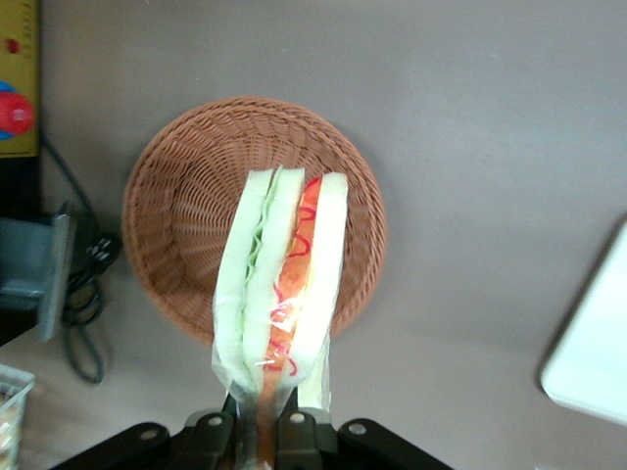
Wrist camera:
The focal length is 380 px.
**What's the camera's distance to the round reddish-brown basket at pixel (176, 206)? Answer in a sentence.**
The camera is separated from the round reddish-brown basket at pixel (176, 206) by 45.8 centimetres.

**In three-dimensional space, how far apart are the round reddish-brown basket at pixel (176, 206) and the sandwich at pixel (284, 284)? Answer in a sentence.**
The distance from the round reddish-brown basket at pixel (176, 206) to the sandwich at pixel (284, 284) is 36.6 centimetres.

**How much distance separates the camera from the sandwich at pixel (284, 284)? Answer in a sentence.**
Relative to the camera, the sandwich at pixel (284, 284) sits at a depth of 13.3 centimetres.

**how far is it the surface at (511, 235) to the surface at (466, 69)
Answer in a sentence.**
Measured point to point, the surface at (511, 235) and the surface at (466, 69) are 19.7 centimetres apart.

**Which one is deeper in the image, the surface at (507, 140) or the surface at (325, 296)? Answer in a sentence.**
Ranking the surface at (325, 296) and the surface at (507, 140) by depth, the farther comes out as the surface at (507, 140).

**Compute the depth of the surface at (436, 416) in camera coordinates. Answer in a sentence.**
The distance from the camera to the surface at (436, 416) comes out to 51.8 centimetres.

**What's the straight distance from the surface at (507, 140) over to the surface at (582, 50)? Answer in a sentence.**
Measured in 3D, the distance from the surface at (507, 140) to the surface at (582, 50) is 11.1 centimetres.

